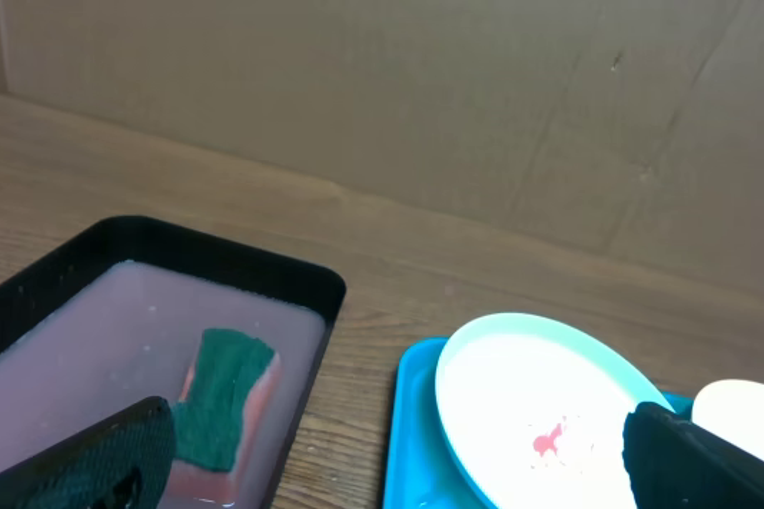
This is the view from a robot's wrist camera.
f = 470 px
Straight-line range from the fingertips to the green sponge at (235, 356): 0.20 m.
